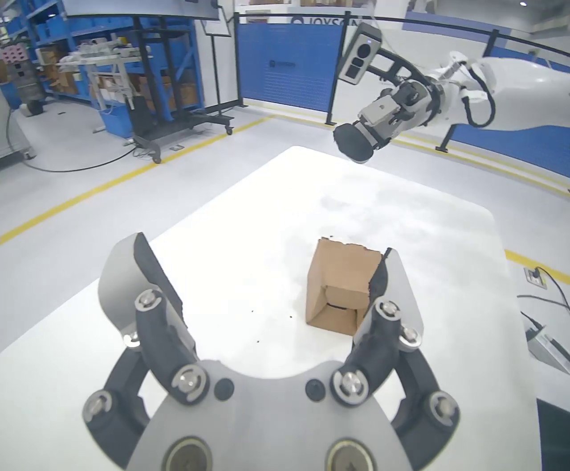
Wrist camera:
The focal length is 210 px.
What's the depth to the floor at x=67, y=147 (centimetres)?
Approximately 208.5 centimetres
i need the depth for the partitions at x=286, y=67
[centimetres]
Approximately 275.7 centimetres
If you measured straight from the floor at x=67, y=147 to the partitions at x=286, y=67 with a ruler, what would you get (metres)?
Approximately 2.778 metres
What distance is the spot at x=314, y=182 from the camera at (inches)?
Approximately 21.6 inches
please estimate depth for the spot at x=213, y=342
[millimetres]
Approximately 255 millimetres
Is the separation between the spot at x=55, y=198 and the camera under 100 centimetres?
No
